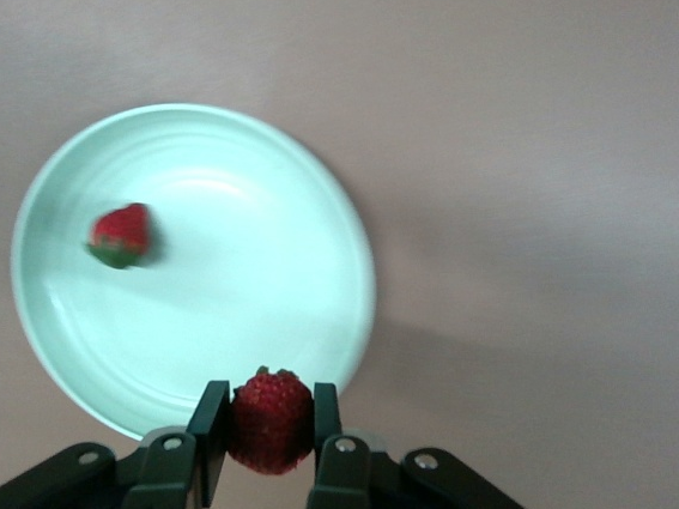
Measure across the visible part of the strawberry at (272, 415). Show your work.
Real span ≈ 3.0 cm
Opposite edges: (268, 475), (275, 373)
Span in pixels = √((275 − 268)² + (475 − 373)²) = 102 px
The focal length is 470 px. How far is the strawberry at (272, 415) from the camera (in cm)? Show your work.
Depth = focal length × real span / span in pixels = 470 × 3.0 / 102 = 13.8 cm
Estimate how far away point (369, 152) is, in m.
0.25
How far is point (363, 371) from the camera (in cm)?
28.2
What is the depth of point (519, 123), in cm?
24.5
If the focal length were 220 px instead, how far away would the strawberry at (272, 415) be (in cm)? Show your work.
Depth = focal length × real span / span in pixels = 220 × 3.0 / 102 = 6.5 cm
